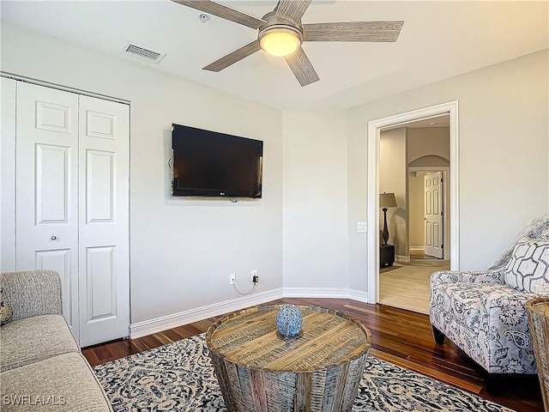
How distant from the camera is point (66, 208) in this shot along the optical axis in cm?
247

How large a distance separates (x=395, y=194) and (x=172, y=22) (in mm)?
5815

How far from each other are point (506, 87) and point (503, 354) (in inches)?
91.5

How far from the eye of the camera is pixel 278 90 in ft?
11.3

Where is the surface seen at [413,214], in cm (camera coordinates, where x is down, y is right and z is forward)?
(23, 385, 848)

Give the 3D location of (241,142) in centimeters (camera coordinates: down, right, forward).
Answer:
(-73, -38, 352)

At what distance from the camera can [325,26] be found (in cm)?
177

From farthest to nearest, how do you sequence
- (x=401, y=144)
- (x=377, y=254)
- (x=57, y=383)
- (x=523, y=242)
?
(x=401, y=144) > (x=377, y=254) > (x=523, y=242) > (x=57, y=383)

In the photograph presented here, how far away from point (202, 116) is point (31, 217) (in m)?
1.78

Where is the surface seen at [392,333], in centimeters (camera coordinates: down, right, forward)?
(118, 110, 286)

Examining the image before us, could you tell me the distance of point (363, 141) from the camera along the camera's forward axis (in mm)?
3906

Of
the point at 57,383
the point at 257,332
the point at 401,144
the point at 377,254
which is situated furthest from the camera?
the point at 401,144

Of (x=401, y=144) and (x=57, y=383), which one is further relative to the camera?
(x=401, y=144)

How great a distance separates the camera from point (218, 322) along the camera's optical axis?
1.80 metres

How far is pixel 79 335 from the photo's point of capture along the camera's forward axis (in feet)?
8.31

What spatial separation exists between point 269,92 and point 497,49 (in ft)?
7.01

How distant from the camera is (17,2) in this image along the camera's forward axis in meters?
2.01

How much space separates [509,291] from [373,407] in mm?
1221

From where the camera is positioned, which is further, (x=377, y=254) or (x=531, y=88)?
(x=377, y=254)

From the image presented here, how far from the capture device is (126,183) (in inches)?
109

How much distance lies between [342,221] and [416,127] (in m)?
3.99

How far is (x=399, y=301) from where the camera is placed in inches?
151

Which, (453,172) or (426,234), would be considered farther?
(426,234)
